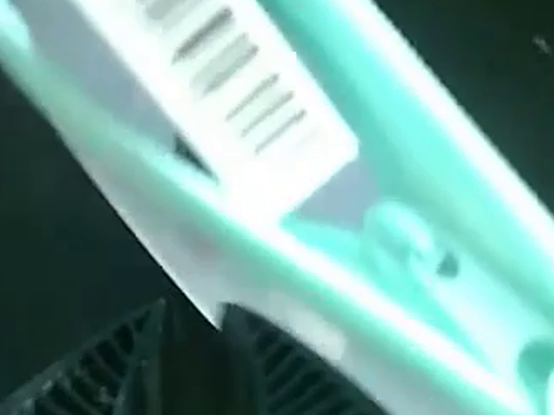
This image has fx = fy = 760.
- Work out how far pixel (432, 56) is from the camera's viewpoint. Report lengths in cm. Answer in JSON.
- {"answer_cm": 36.6}
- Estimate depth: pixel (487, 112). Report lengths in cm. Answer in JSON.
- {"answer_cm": 35.4}
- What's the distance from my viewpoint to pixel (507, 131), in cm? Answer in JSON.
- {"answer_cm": 35.0}
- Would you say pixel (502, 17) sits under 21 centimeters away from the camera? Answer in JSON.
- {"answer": false}
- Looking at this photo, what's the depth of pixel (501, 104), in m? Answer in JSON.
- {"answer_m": 0.355}
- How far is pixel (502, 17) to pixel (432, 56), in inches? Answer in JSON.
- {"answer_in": 1.6}
